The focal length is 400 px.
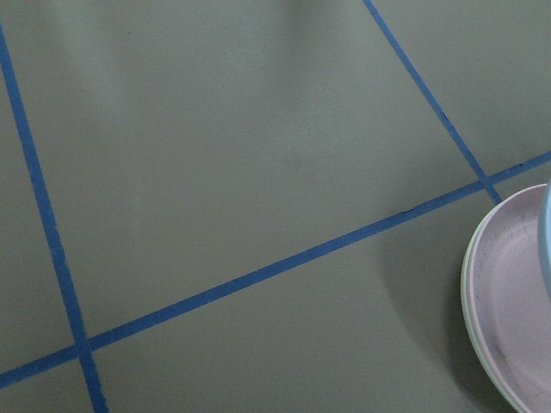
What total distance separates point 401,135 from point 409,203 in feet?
0.25

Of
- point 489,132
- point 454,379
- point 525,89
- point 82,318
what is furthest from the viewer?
point 525,89

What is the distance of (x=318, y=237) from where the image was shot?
1.190ft

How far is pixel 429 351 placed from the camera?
34.1cm

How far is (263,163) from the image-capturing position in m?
0.38

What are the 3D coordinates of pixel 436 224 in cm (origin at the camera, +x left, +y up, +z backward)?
(-15.5, -1.5, -38.5)

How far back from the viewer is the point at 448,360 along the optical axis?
340mm

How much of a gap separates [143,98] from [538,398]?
44.1 cm

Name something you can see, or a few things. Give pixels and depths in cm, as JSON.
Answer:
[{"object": "pink plate", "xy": [516, 318], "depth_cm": 35.5}]

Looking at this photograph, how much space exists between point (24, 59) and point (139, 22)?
117 mm

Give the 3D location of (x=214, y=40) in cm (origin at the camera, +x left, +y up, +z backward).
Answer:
(6.5, 17.9, -42.4)

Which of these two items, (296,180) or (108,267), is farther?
(296,180)

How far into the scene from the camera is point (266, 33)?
0.44 metres

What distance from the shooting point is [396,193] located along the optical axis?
391 millimetres

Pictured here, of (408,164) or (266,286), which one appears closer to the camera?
(266,286)

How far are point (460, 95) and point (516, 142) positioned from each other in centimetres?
7.9

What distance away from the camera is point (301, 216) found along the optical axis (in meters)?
0.37

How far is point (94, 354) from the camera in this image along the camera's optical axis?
0.30 m
